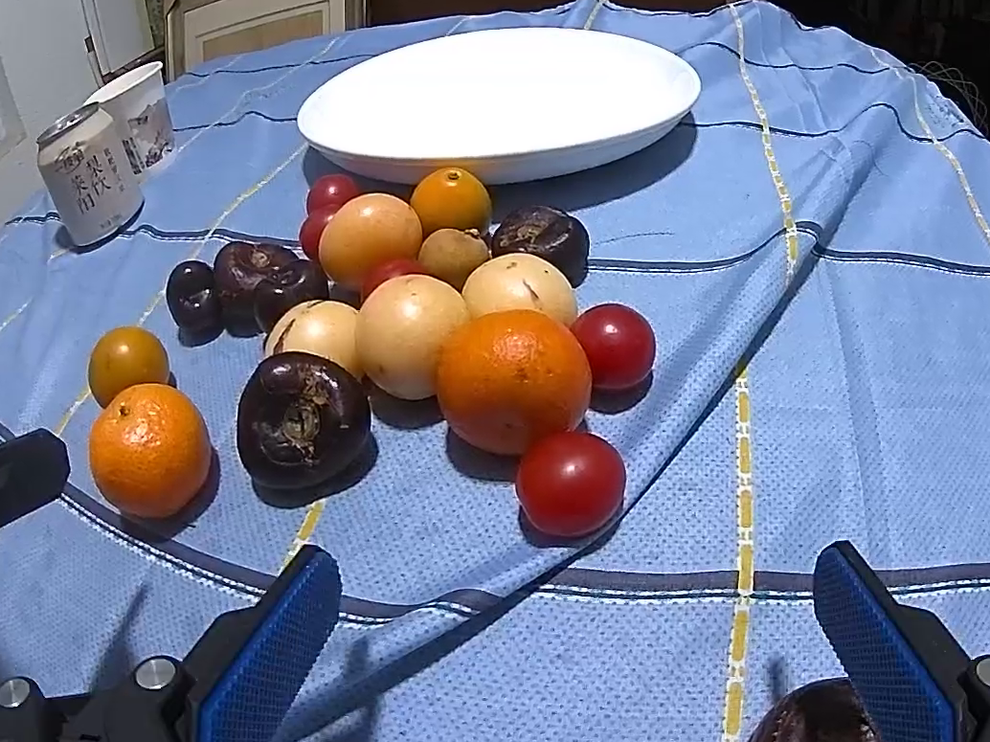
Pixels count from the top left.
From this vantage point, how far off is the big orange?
5.9in
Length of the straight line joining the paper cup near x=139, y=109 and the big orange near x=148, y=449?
13.8in
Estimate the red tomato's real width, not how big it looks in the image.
1.2in
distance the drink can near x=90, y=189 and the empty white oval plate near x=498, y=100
11.6in
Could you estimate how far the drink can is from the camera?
10.8in
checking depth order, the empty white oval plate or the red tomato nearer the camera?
The red tomato
